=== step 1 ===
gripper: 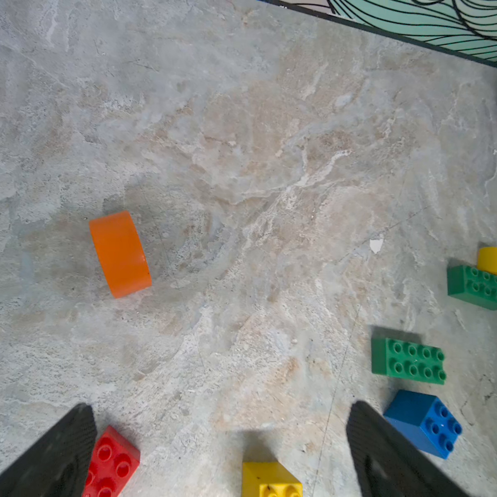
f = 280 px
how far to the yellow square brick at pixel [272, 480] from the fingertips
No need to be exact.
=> approx 0.15 metres
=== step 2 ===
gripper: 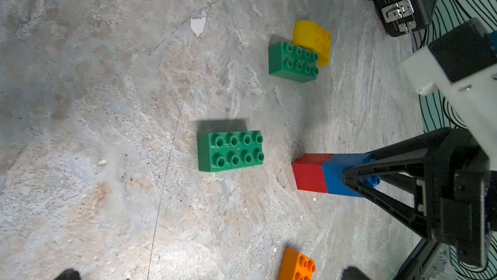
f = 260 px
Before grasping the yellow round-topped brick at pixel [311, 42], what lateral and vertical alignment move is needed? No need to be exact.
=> That's 0.13 metres right and 0.03 metres up.
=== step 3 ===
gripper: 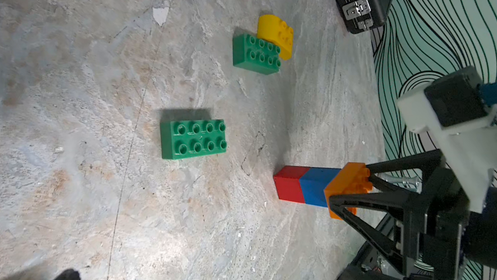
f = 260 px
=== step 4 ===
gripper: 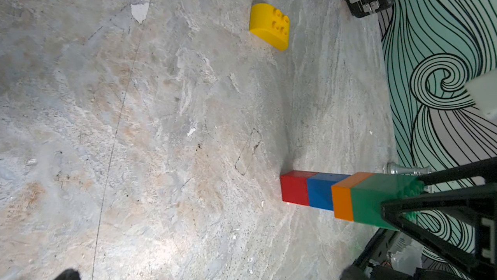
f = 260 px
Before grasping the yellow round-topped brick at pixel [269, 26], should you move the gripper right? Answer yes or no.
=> yes
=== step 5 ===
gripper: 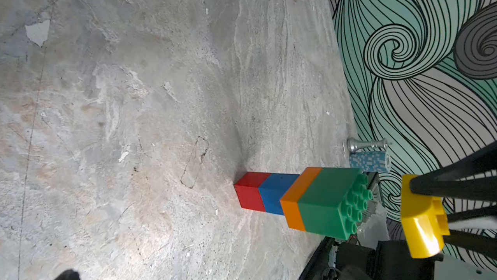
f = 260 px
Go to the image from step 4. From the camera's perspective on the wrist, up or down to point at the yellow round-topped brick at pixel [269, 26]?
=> That's a move up.
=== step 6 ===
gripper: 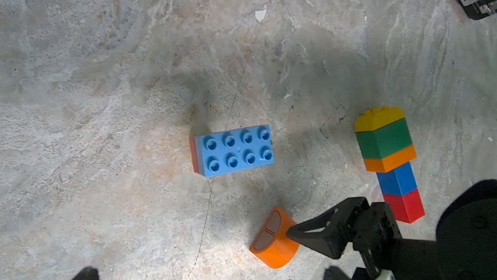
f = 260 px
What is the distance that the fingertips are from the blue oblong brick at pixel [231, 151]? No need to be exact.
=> The gap is 0.13 metres.
